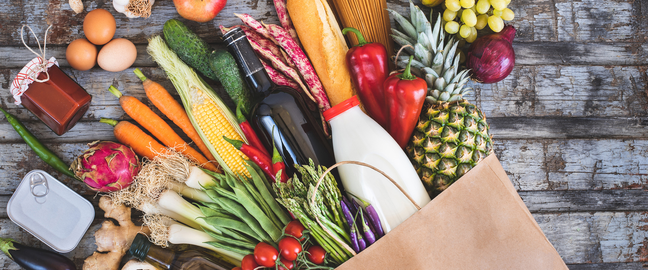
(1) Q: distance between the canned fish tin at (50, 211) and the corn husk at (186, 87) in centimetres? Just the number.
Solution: 23.2
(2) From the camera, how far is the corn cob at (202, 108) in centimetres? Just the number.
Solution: 44.7
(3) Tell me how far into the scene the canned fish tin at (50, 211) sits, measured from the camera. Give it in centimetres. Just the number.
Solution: 44.2
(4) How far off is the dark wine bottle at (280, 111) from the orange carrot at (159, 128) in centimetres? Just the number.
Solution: 18.1
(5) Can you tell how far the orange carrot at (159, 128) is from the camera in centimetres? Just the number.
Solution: 46.7
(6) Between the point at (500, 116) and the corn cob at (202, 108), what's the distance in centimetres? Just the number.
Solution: 40.6
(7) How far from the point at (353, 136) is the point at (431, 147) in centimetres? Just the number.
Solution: 9.7
